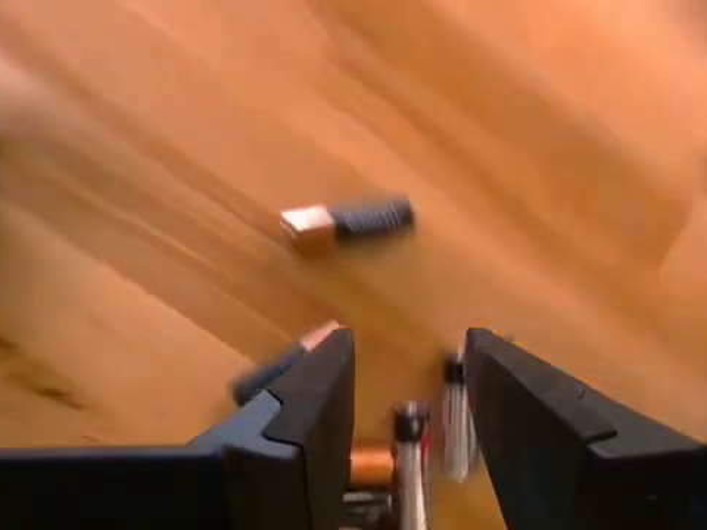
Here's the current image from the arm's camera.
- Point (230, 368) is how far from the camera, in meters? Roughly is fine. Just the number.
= 0.19
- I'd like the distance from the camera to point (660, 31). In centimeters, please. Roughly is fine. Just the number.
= 20
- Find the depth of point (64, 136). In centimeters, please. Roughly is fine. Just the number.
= 19
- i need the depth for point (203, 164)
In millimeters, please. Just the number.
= 191
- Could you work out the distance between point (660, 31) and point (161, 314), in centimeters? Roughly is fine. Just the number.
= 24
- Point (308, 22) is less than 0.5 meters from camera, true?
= Yes
